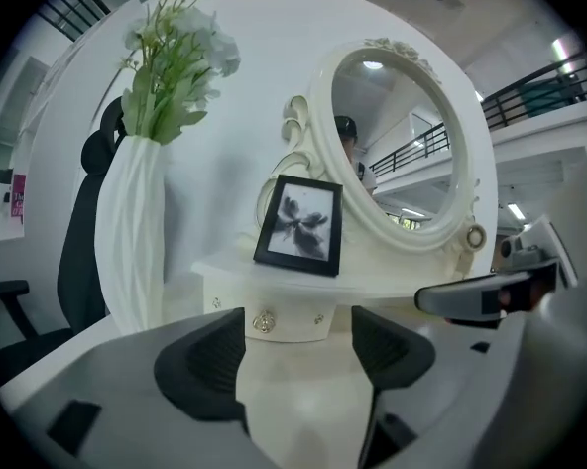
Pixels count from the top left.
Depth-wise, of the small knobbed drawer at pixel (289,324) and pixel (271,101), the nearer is the small knobbed drawer at pixel (289,324).
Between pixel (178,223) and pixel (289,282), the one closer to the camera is pixel (289,282).
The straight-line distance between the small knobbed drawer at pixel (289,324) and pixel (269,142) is 34.3 centimetres.
